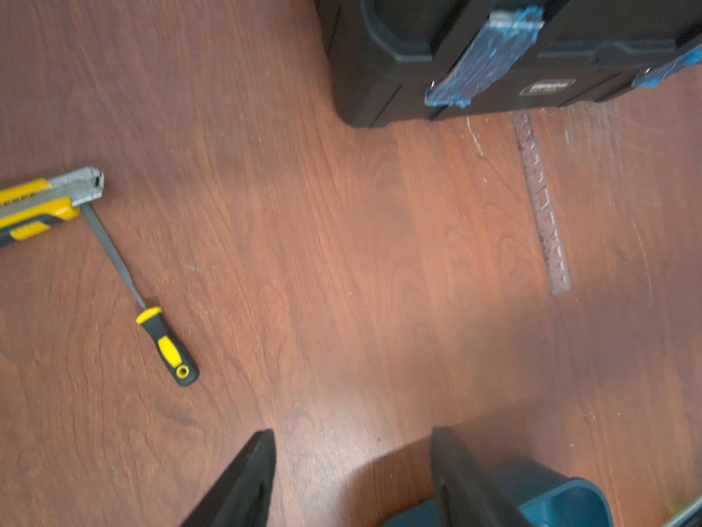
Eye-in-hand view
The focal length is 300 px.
- what move, relative to the hand itself, reaches the black toolbox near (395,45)
- right 2 cm; up 12 cm; forward 16 cm
- Along the hand's own axes, what displacement gets it to the ruler?
- right 20 cm; up 6 cm; forward 32 cm
- Please report the distance between the fingertips and the yellow-handled screwdriver.
- 19 cm
